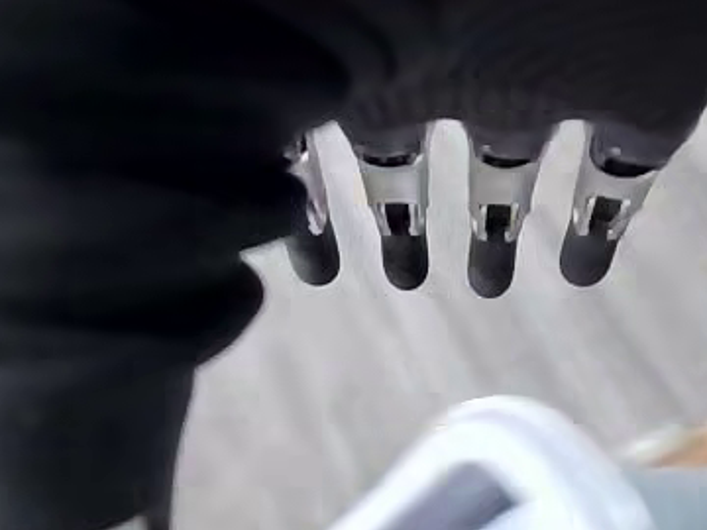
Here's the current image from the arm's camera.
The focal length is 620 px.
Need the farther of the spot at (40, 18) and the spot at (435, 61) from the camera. The farther one is the spot at (435, 61).
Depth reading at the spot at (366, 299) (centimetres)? Maybe 113.3 centimetres.
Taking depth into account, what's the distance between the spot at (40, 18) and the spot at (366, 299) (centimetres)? Just about 108.5 centimetres.
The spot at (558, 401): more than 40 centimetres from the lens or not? Yes
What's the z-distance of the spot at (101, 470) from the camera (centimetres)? 6.6 centimetres from the camera.
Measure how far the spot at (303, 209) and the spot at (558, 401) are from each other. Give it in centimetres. Approximately 80.2 centimetres.
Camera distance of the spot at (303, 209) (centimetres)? Roughly 7.8 centimetres.
